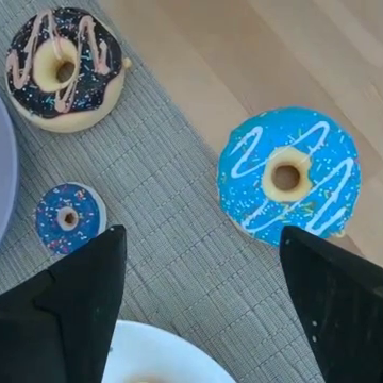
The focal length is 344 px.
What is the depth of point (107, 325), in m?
0.088
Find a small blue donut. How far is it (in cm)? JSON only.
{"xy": [69, 217], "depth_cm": 23.4}
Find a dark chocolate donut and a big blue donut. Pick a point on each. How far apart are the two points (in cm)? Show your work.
Dark chocolate donut: pixel (64, 69), depth ≈ 24.7 cm
Big blue donut: pixel (288, 174), depth ≈ 21.0 cm
Gap across the image ≈ 16.8 cm
Depth gap = 24.7 - 21.0 = 3.7 cm
Straight-line distance = sqrt(gap across the image^2 + depth gap^2) = sqrt(16.8^2 + 3.7^2) = 17.2 cm
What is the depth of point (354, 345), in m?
0.069
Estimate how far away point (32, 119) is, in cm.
23.0
